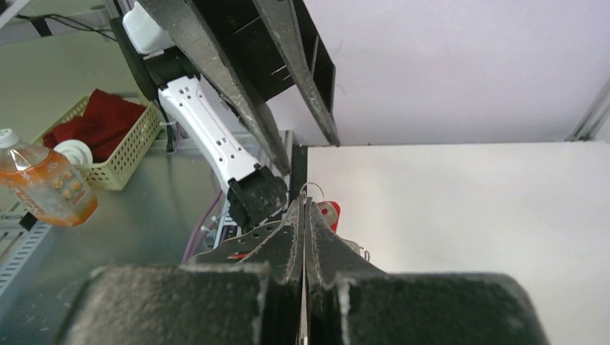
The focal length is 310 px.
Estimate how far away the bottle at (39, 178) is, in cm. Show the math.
Physical span ≈ 10.8 cm
Endpoints: (18, 200), (63, 155)
Span in the image = √((63 − 18)² + (200 − 155)²) = 64 px
Distance = focal length × physical span ÷ span in the image = 310 × 10.8 ÷ 64 = 52.3 cm
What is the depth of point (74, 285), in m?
0.509
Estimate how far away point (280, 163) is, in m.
0.158
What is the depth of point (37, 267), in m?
0.537
